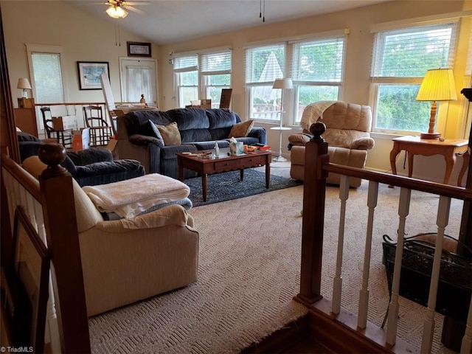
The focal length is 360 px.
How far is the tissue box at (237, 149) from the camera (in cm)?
424.6
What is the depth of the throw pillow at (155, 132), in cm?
475.0
